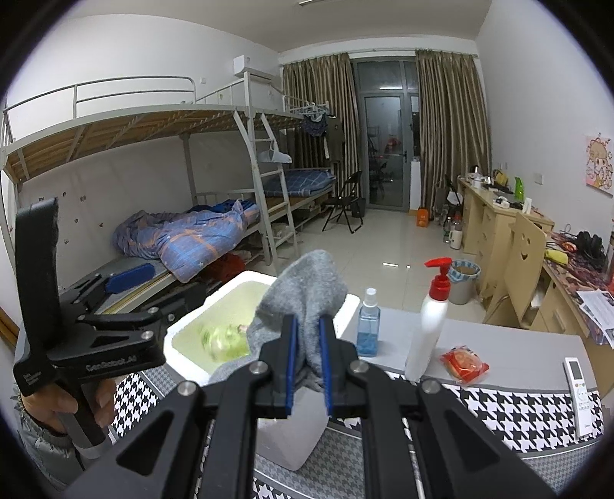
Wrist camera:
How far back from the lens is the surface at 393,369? about 1.1 ft
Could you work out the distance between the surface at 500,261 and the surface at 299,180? about 9.1 ft
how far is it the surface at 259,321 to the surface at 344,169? about 12.7 ft
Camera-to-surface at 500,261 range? about 4.2 ft
